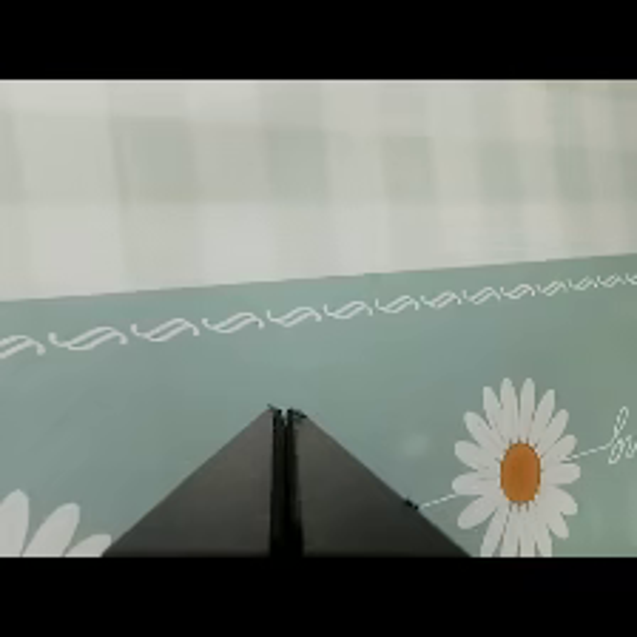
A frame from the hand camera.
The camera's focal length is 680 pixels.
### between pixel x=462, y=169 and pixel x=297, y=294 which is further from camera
pixel x=462, y=169

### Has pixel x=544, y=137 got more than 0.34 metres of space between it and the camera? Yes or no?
yes

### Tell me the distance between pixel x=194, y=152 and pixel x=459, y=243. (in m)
0.174

